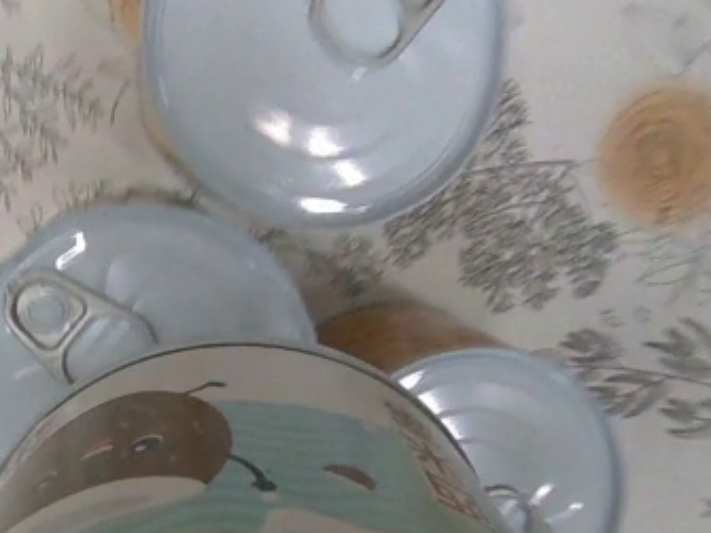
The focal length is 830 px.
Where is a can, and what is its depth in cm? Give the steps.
Location: (325, 26)
Opposite edges: (142, 31), (501, 41)
Apparent size = sqrt((501 - 142)^2 + (41 - 31)^2) = 359 px
True size ≈ 7.3 cm
Distance from the camera = focal length * true size / apparent size = 830 * 7.3 / 359 = 16.9 cm
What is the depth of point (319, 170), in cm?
16.8
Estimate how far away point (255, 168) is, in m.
0.166
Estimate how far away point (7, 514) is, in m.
0.083
